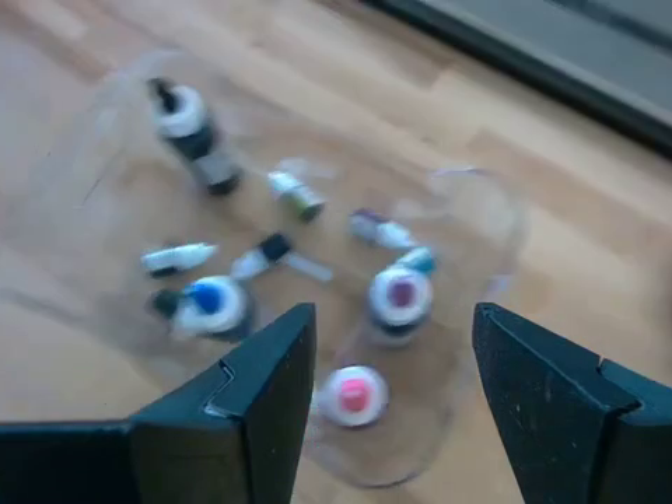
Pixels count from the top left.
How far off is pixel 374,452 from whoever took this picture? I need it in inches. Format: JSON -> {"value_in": 11.9}
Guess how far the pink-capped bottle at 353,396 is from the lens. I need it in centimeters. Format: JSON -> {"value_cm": 21.4}
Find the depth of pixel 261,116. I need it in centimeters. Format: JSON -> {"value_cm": 39.4}
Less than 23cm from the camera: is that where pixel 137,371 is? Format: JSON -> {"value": false}
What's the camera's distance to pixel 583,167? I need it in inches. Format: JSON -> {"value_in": 14.1}
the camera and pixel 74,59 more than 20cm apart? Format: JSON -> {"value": true}
